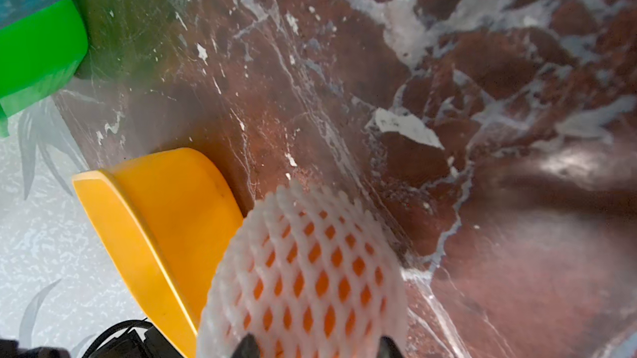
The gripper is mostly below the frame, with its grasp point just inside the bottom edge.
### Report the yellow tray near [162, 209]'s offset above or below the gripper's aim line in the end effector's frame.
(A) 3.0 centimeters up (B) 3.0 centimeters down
B

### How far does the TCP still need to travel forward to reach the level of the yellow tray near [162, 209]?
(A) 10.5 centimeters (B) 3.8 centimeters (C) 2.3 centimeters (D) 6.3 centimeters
A

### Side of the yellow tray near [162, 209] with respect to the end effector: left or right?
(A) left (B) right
A

